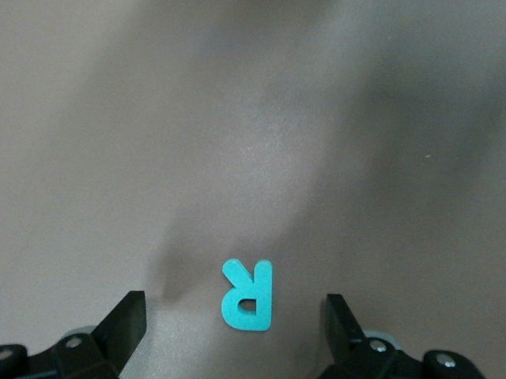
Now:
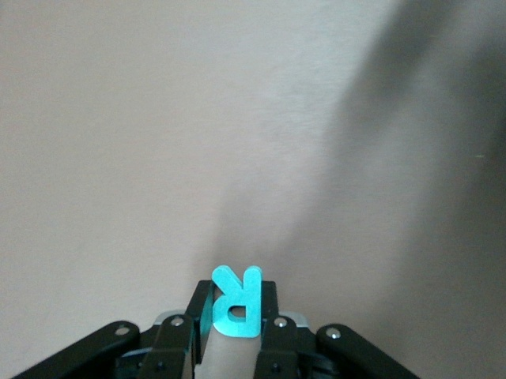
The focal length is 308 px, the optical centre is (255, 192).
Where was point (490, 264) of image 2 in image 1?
[434, 260]
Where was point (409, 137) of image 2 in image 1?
[364, 136]
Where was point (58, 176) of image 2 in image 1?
[13, 161]
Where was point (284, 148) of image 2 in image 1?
[243, 141]
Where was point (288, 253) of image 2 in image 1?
[243, 246]
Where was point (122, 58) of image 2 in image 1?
[86, 45]
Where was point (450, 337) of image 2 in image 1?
[394, 329]
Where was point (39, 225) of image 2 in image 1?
out of view
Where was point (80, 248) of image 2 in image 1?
[34, 235]
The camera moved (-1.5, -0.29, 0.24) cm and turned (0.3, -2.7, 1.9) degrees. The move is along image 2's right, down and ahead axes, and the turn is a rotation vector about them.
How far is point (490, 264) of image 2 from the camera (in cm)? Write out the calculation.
Same point in image 1: (434, 260)
Lens distortion: small
Without the rotation = (434, 260) rotated by (-0.3, 2.7, -1.9) degrees = (456, 257)
Parallax in x = 456 - 490 = -34 px
Pixels from centre = 456 - 255 = 201 px
Depth = (focal length · move right - pixels from centre · move ahead) / parallax = (308 · (-1.5) - 201 · 0.24) / (-34) = (-462 - 48.24) / (-34) = -510.24 / (-34) = 15.0 cm
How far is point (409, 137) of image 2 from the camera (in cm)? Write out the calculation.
Same point in image 1: (364, 136)
Lens distortion: small
Without the rotation = (364, 136) rotated by (-0.3, 2.7, -1.9) degrees = (379, 133)
Parallax in x = 379 - 409 = -30 px
Pixels from centre = 379 - 255 = 124 px
Depth = (focal length · move right - pixels from centre · move ahead) / parallax = (308 · (-1.5) - 124 · 0.24) / (-30) = (-462 - 29.76) / (-30) = -491.76 / (-30) = 16.4 cm
